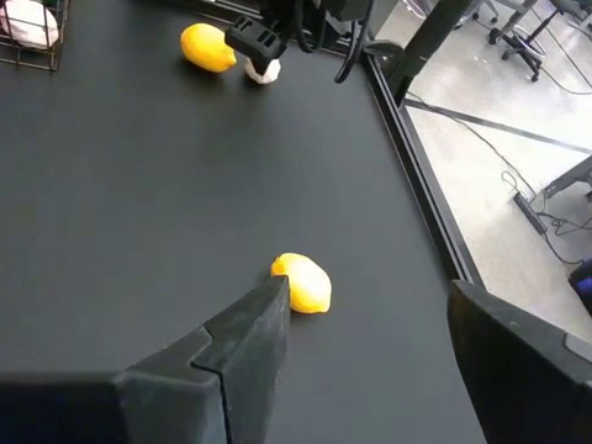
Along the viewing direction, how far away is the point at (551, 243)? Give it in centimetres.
232.6 cm
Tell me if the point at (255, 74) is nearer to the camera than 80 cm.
yes
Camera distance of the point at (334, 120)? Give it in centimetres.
61.7 cm
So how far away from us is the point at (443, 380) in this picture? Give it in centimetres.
44.0 cm
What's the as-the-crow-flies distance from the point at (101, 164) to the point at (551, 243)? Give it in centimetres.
262.1 cm
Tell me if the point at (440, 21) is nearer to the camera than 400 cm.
yes
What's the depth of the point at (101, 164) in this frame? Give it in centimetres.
41.9 cm
